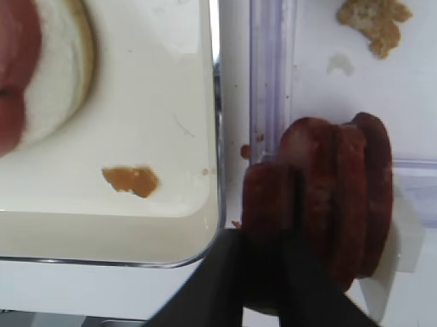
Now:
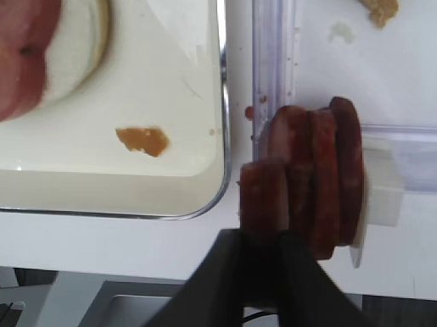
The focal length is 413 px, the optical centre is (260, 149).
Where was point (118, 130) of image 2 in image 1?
[104, 170]
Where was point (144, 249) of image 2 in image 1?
[133, 291]
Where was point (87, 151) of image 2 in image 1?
[71, 191]
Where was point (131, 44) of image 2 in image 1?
[118, 81]
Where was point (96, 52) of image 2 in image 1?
[79, 91]
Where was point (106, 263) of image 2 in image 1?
[92, 306]
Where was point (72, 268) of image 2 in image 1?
[56, 310]
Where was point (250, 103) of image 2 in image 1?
[247, 142]
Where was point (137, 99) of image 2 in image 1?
[124, 138]
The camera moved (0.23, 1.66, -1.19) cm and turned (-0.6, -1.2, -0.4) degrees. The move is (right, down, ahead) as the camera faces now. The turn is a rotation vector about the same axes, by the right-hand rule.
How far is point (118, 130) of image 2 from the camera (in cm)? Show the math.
Match in image 1: (104, 170)
Lens distortion: small
Without the rotation = (104, 170) rotated by (0.6, 1.2, 0.4) degrees = (114, 164)
Disparity in y = 164 - 130 = 34 px
Pixels from centre = 164 - 149 = 15 px
Depth = (focal length × move down - pixels from centre × move ahead) / disparity = (413 × 1.66 - 15 × (-1.19)) / 34 = (685.58 - (-17.85)) / 34 = 703.43 / 34 = 20.7 cm
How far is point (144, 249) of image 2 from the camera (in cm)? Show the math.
Match in image 1: (133, 291)
Lens distortion: small
Without the rotation = (133, 291) rotated by (0.6, 1.2, 0.4) degrees = (142, 284)
Disparity in y = 284 - 249 = 35 px
Pixels from centre = 284 - 149 = 135 px
Depth = (focal length × move down - pixels from centre × move ahead) / disparity = (413 × 1.66 - 135 × (-1.19)) / 35 = (685.58 - (-160.65)) / 35 = 846.23 / 35 = 24.2 cm
